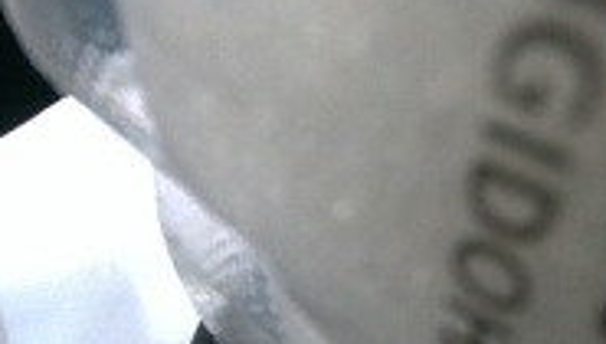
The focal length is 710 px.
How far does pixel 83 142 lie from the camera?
0.376 m

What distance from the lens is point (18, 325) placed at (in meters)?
0.307

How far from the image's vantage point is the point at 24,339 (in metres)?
0.300

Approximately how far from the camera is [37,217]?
1.146ft

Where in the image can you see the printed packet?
[571,181]

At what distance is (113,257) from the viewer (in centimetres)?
31.2

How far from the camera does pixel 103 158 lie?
0.361m

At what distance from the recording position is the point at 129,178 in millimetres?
344
